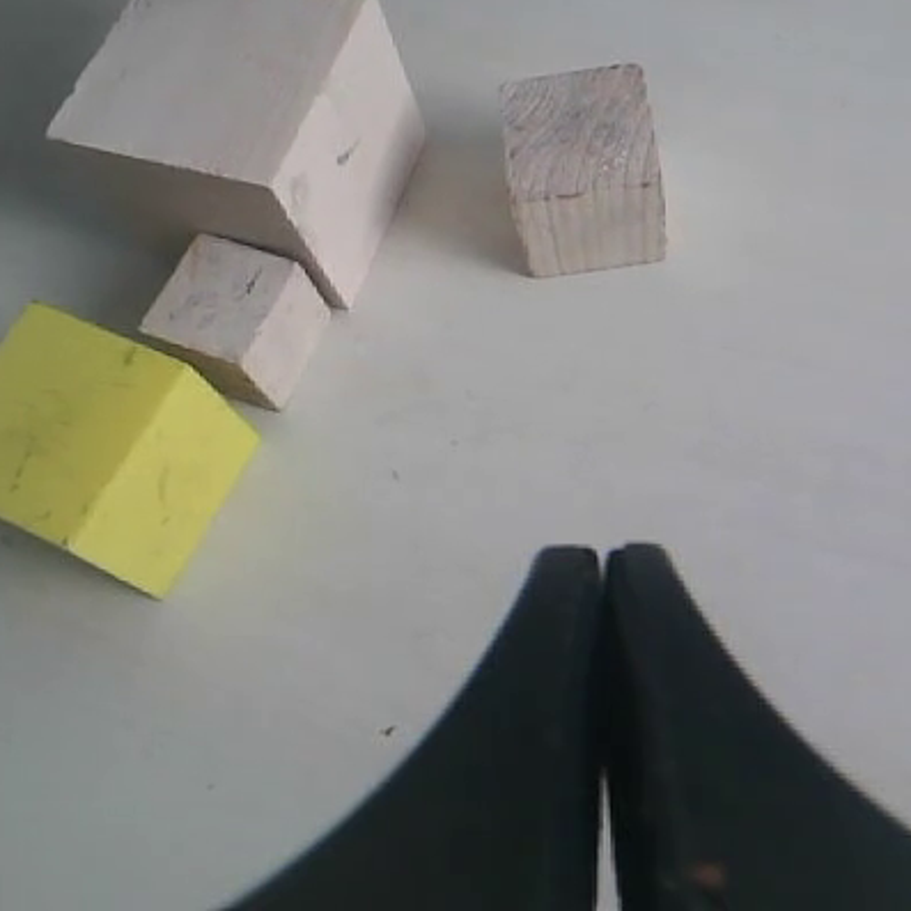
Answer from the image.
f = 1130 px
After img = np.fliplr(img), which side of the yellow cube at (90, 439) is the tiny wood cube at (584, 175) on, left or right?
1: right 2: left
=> 2
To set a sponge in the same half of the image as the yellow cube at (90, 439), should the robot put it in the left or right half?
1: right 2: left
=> 2
